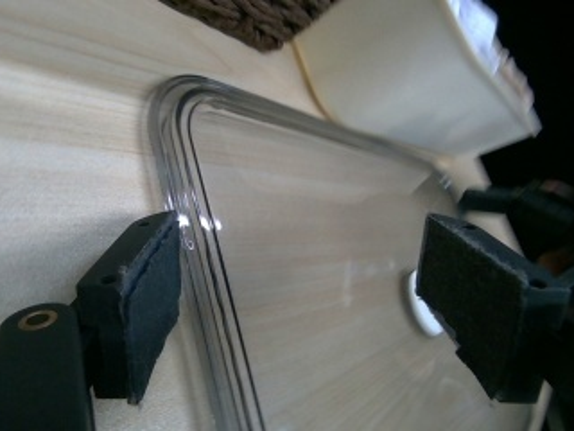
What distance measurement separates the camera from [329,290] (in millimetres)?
165

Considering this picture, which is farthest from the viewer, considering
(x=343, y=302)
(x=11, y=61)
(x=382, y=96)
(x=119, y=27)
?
(x=382, y=96)

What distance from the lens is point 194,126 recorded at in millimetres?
138

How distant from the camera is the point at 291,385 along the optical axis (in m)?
0.129

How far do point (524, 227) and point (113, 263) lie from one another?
353mm

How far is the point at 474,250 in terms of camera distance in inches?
3.19

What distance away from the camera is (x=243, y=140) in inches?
6.14

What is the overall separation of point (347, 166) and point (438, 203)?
5.27 inches

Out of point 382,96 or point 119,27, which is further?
point 382,96

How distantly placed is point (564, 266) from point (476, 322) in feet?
0.872

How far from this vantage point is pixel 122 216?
104mm

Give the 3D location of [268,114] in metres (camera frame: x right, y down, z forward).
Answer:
(-0.009, -0.046, 0.177)

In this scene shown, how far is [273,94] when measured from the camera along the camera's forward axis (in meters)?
0.186

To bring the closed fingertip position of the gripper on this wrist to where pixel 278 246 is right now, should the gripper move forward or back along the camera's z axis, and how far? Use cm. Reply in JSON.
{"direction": "forward", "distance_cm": 3.6}

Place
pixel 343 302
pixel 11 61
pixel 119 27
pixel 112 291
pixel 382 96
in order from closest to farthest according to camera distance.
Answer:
pixel 112 291 → pixel 11 61 → pixel 119 27 → pixel 343 302 → pixel 382 96

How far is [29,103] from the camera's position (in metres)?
0.095

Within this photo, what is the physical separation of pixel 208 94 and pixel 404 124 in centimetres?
14.1

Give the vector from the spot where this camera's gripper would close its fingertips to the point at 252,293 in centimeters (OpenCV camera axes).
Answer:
(-1.5, 1.9, 1.7)

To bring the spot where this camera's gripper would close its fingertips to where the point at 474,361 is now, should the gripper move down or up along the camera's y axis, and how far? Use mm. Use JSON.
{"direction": "down", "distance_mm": 22}

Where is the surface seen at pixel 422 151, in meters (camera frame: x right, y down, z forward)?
(0.111, -0.052, 0.327)

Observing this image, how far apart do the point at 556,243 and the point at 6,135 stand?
369mm

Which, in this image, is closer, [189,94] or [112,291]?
[112,291]

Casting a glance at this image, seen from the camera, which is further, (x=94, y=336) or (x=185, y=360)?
(x=185, y=360)

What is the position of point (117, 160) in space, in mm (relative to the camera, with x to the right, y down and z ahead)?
(-48, -16, 109)

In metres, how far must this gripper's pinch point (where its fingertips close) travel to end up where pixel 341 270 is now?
0.069

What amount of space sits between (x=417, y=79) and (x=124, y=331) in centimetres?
17.9

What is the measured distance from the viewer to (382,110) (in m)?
0.214
